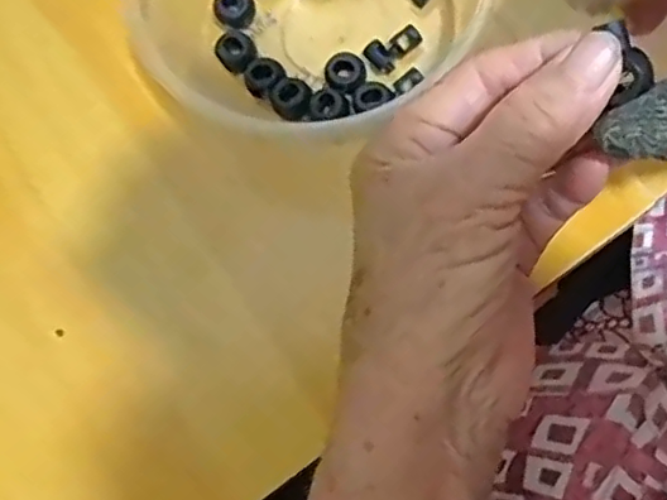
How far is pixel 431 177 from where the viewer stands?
0.201m

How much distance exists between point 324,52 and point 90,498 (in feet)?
0.679

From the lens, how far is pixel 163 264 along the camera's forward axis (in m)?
0.337

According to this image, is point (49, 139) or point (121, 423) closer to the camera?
point (121, 423)

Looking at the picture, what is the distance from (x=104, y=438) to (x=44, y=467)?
23 mm

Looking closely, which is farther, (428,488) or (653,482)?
(653,482)

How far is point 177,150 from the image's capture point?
347 mm

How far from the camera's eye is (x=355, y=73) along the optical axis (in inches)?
12.82

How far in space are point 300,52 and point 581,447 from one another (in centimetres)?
20.8

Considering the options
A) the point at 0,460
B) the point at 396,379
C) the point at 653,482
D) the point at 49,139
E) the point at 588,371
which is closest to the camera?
the point at 396,379

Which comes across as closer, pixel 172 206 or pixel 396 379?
pixel 396 379

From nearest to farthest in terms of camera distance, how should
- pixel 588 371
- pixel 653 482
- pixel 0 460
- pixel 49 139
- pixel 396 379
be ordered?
1. pixel 396 379
2. pixel 653 482
3. pixel 588 371
4. pixel 0 460
5. pixel 49 139

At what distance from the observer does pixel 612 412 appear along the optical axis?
0.256 meters

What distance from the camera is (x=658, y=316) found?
0.272 metres

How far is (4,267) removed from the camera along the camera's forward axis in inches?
13.61

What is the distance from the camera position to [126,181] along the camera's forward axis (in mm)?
348

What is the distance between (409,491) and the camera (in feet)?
0.664

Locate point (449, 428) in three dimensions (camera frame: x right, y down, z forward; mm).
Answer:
(32, 49, 202)

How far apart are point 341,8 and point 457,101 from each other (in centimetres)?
14.3

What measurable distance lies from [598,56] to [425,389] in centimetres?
10.2

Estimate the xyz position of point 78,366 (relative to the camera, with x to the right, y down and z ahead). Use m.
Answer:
(-0.102, 0.048, 0.329)

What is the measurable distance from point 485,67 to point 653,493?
0.480ft

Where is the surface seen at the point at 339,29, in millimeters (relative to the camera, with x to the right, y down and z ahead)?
(4, -100, 344)
